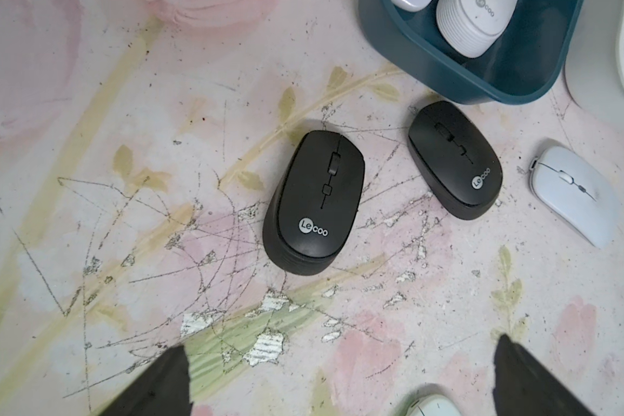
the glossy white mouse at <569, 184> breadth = 57 mm.
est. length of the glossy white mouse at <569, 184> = 100 mm.
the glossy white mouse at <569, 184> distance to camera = 330 mm.
